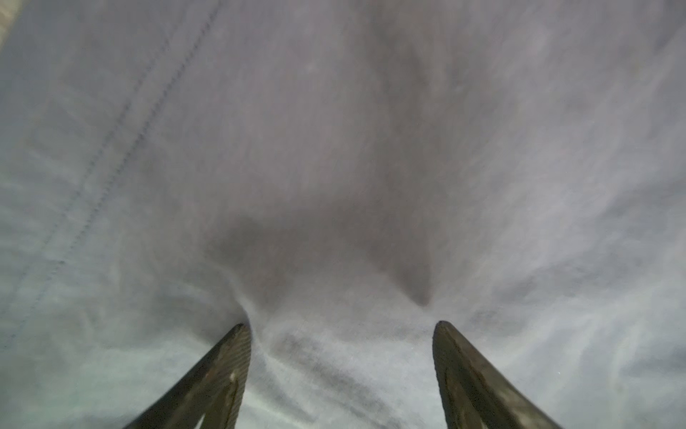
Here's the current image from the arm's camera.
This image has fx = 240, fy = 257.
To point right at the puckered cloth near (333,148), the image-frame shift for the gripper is up.
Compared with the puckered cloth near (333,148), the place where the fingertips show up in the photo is lower.
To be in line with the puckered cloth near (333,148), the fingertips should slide 0.2 centimeters to the left.
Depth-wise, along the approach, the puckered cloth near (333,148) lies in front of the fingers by 2.6 centimeters.
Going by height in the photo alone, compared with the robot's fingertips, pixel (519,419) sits lower.
